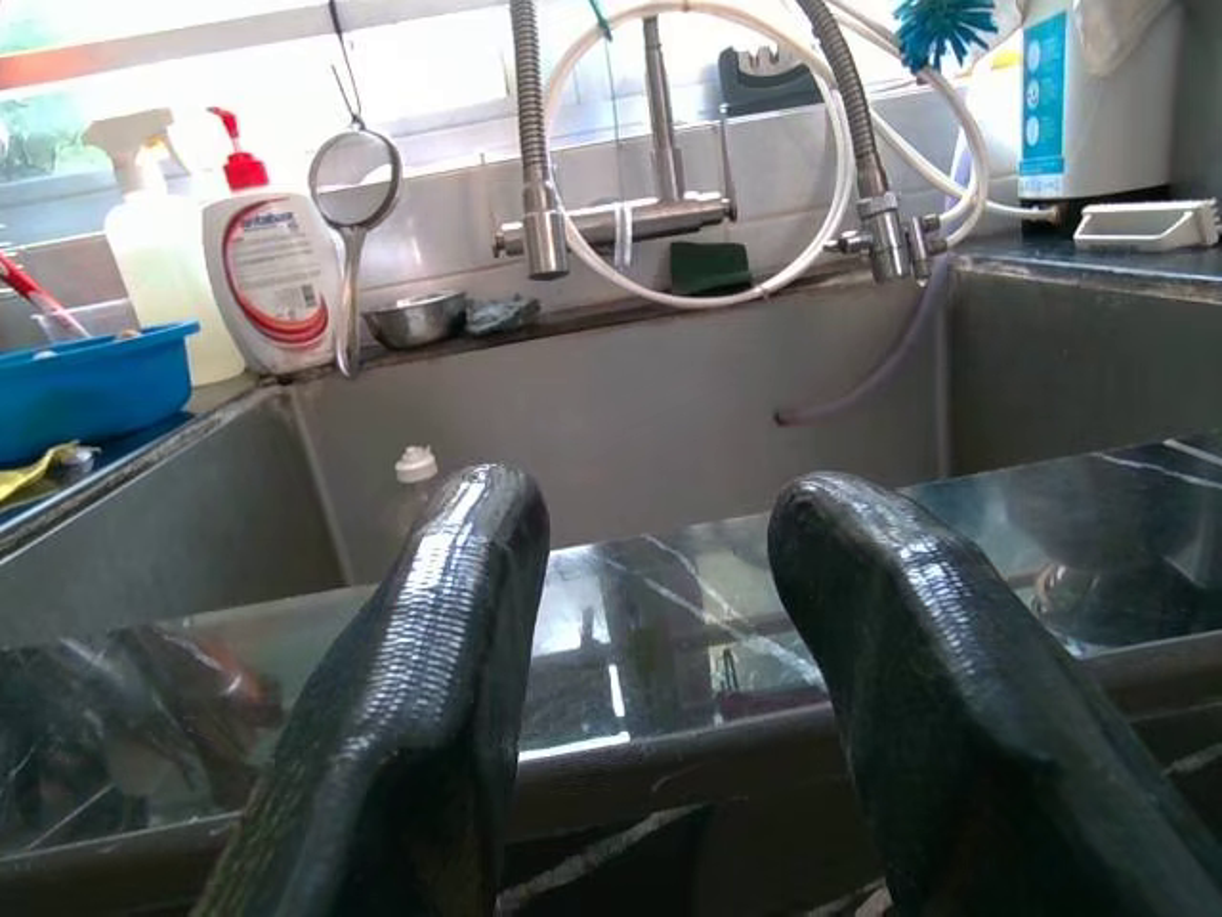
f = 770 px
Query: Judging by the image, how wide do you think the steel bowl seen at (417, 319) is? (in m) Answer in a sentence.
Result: To grasp the steel bowl seen at (417, 319), the gripper must open about 0.036 m.
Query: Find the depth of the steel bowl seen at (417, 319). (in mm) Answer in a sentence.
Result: The camera is separated from the steel bowl seen at (417, 319) by 577 mm.
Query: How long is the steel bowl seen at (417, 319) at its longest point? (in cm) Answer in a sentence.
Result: The true length of the steel bowl seen at (417, 319), not its pixel size, is 7.2 cm.
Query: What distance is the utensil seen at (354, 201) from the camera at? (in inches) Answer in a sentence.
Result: Along the camera's viewing axis, the utensil seen at (354, 201) is 23.3 in out.
